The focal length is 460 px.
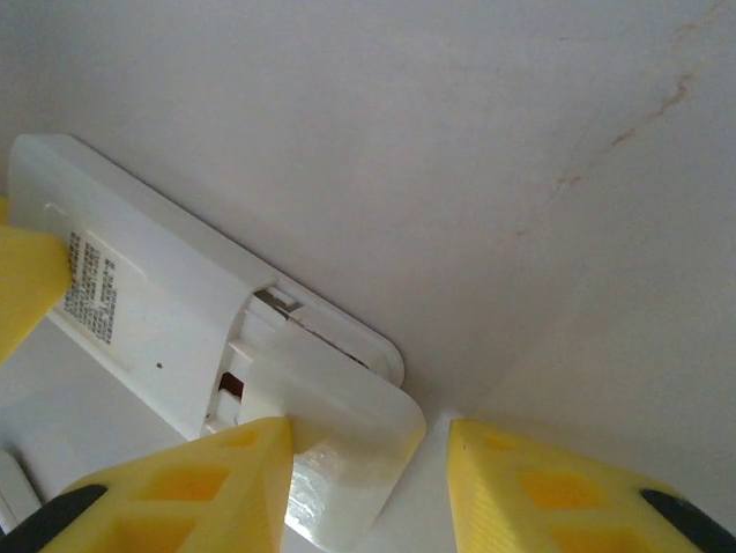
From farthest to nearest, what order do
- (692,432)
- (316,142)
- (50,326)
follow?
1. (50,326)
2. (316,142)
3. (692,432)

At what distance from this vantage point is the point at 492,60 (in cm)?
7.9

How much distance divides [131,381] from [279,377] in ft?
0.176

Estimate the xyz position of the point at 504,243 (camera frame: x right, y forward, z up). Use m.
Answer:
(0.026, 0.085, 0.006)

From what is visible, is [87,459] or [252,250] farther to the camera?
[87,459]

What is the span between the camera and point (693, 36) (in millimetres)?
66

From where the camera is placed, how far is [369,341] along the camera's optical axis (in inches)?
3.81

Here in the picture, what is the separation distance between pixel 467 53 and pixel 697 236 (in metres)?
0.049

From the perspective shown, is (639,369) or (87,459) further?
(87,459)

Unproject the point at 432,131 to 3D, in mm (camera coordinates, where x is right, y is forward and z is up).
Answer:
(12, 86, 28)

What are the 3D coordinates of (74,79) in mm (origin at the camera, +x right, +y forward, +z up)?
(-85, 130, 57)

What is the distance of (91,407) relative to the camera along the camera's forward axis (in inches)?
6.43

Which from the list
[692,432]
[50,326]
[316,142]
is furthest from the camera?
[50,326]

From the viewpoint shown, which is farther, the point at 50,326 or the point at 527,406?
the point at 50,326

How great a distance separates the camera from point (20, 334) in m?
0.104

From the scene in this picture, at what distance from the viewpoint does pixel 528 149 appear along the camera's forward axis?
0.080 meters

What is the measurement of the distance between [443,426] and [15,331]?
0.324ft

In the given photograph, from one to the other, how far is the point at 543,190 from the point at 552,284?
0.056ft

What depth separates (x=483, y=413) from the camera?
0.309 ft

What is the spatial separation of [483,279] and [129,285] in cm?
8.4

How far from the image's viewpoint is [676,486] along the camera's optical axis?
80 mm

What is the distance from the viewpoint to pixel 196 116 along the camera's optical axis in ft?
0.367

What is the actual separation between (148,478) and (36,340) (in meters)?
0.142
